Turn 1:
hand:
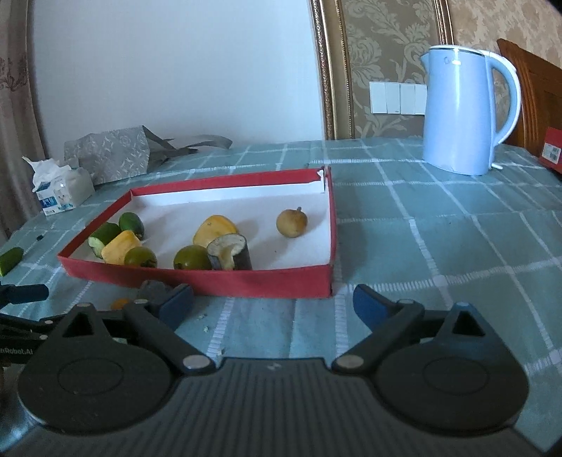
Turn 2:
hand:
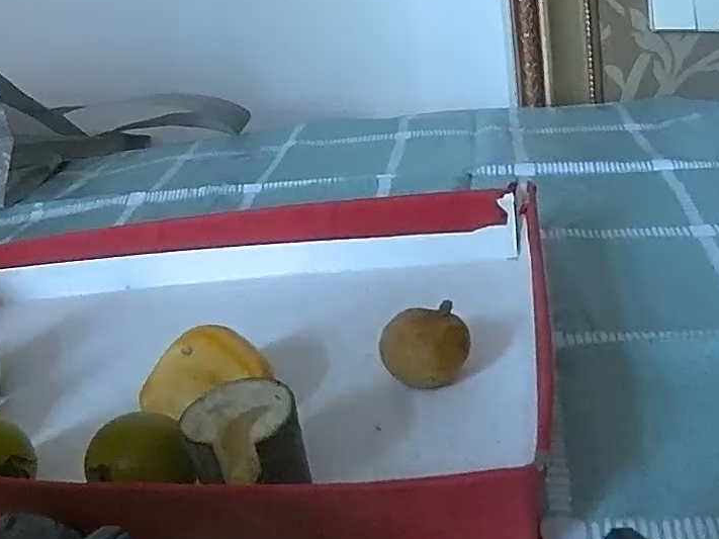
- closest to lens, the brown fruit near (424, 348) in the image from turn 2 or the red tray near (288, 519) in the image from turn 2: the red tray
